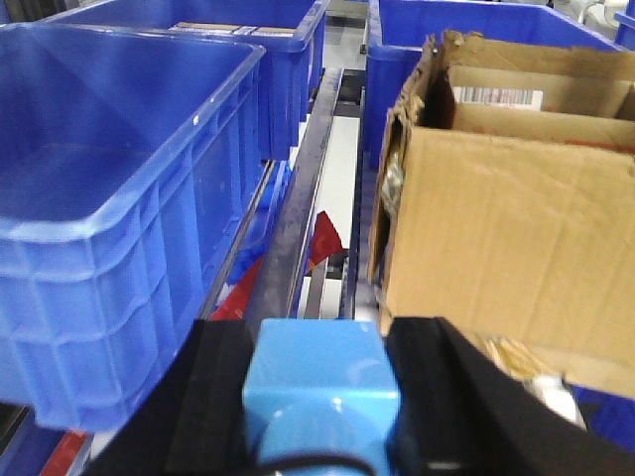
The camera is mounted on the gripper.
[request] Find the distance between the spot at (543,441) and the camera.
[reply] 7.0 centimetres
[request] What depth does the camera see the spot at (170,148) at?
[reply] 31.0 centimetres
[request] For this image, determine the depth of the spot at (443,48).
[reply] 51.3 centimetres
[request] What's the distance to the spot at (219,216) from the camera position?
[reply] 46.2 centimetres
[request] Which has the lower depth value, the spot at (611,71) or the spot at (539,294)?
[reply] The spot at (539,294)
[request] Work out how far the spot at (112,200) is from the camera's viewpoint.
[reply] 25.4 centimetres
